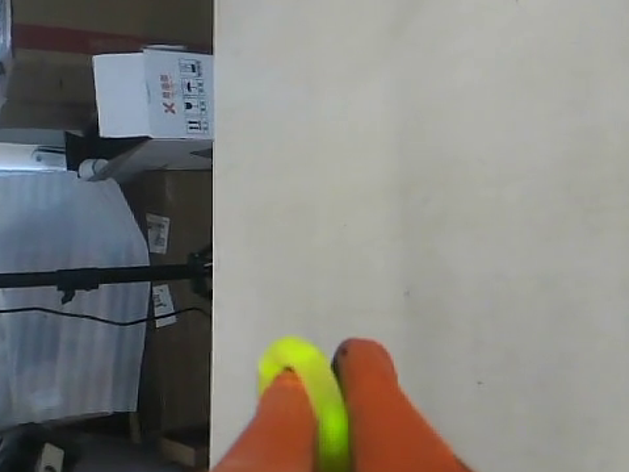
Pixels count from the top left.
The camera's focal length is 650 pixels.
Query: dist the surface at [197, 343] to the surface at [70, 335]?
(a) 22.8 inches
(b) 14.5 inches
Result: b
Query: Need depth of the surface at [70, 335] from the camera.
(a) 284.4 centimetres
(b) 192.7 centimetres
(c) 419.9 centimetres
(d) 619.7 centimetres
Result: b
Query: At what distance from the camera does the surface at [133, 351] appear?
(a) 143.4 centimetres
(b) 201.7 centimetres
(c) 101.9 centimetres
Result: b
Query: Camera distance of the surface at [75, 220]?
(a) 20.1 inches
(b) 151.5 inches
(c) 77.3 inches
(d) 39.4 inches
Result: c
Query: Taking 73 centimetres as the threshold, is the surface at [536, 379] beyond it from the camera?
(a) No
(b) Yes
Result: a
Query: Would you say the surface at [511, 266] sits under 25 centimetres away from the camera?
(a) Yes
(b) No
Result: b
